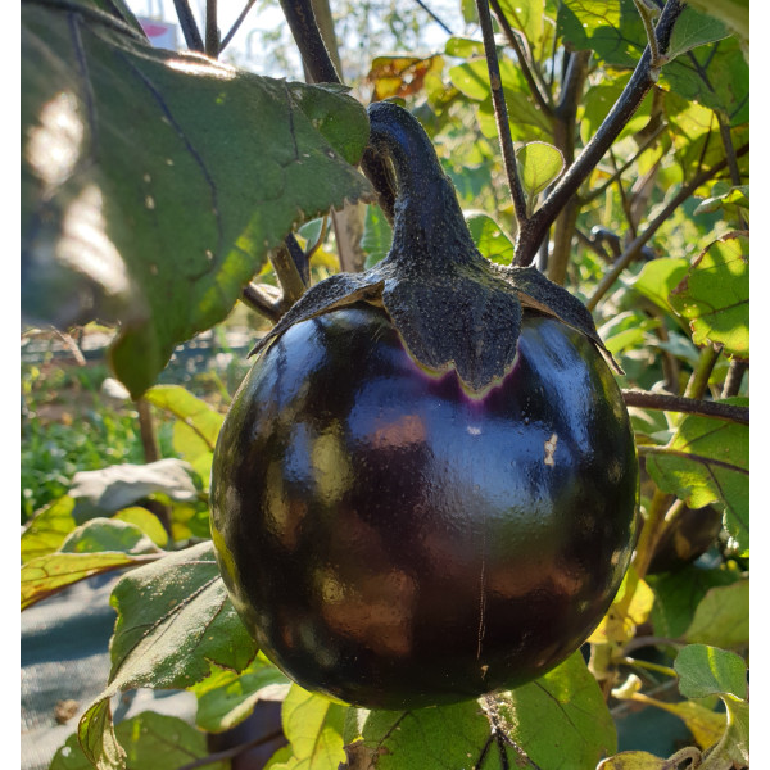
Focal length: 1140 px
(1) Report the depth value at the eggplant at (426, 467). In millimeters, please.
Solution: approximately 310mm
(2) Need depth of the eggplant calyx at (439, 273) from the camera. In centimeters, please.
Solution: approximately 33.3cm
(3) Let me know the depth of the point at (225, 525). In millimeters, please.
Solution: approximately 333mm
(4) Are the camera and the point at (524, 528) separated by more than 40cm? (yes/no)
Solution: no
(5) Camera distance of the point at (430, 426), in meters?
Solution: approximately 0.312m
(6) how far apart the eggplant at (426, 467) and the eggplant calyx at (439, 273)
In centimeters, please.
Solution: approximately 6.0cm
